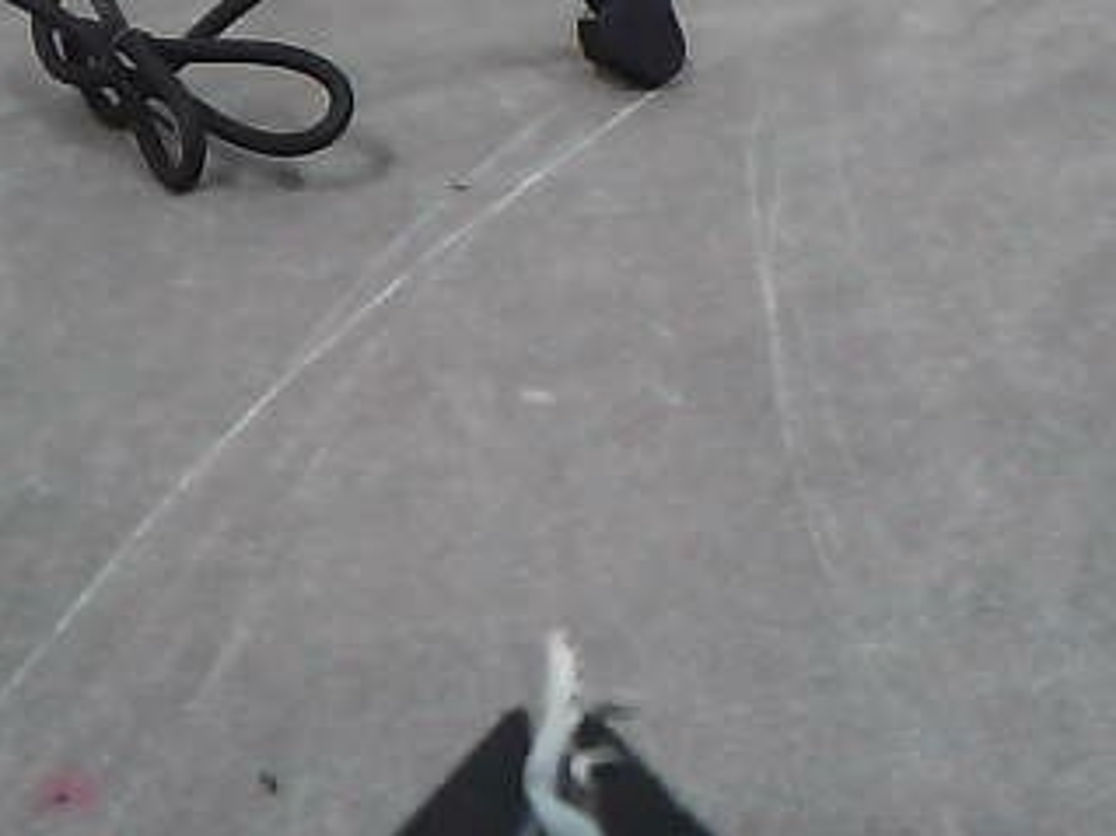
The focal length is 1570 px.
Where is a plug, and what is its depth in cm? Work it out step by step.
Location: (634, 36)
Opposite edges: (603, 0), (678, 68)
Span in the image = √((678 − 603)² + (68 − 0)²) = 101 px
Actual span ≈ 3.5 cm
Depth = focal length × actual span ÷ span in the image = 1570 × 3.5 ÷ 101 = 54.4 cm
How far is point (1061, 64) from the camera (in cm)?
56.4
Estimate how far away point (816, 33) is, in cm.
59.6
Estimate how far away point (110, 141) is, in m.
0.525
